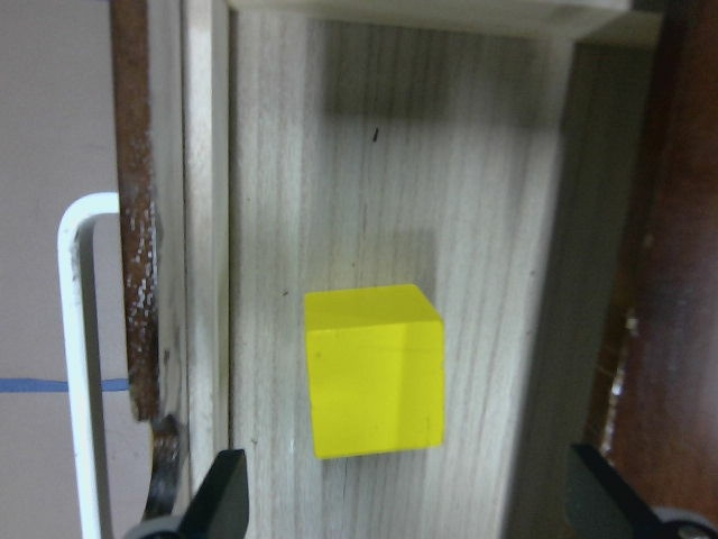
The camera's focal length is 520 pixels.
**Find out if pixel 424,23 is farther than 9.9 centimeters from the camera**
yes

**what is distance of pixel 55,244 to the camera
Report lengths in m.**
Maybe 0.320 meters.

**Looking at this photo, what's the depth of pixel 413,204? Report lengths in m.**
I'd say 0.219 meters.

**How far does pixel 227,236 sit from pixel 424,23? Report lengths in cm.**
They're about 11.0 centimeters apart.

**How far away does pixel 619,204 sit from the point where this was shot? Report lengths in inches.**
That's 9.1 inches.

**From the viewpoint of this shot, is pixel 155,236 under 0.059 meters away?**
no

